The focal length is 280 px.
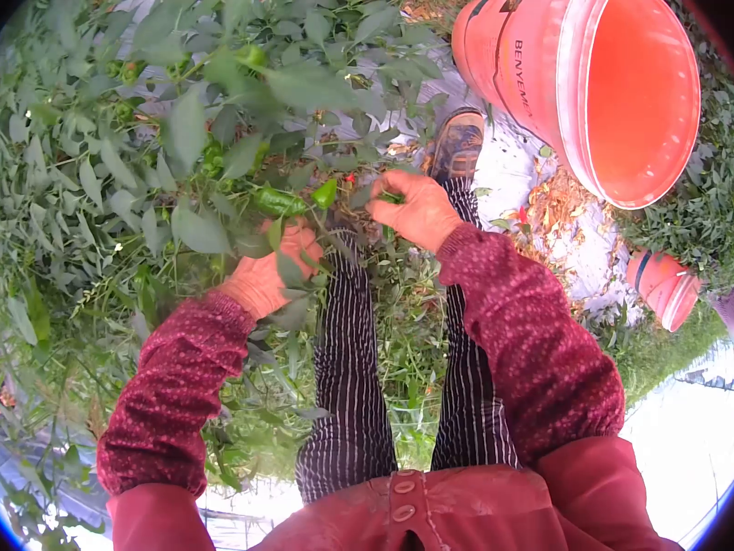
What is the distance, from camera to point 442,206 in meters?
0.280

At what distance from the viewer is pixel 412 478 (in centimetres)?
17.7

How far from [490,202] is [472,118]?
252 mm

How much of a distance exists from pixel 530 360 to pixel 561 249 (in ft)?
2.314

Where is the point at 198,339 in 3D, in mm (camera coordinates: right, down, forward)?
(-150, 57, 216)

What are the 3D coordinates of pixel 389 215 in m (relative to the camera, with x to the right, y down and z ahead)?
(0.024, -0.064, 0.296)

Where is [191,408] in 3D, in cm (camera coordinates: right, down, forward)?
(-16.6, 12.7, 21.0)

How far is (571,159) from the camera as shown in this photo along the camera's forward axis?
0.220 metres

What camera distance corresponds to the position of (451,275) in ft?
0.844

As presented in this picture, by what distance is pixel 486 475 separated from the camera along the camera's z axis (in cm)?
16.2

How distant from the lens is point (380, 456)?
1.242 ft

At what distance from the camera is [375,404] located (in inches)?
16.96

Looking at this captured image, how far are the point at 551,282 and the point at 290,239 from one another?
0.904 feet

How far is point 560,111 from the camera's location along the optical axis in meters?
0.184

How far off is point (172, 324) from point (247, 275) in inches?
3.87

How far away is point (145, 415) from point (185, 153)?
0.217m

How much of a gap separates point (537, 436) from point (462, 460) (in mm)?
172

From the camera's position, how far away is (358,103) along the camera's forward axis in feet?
1.152
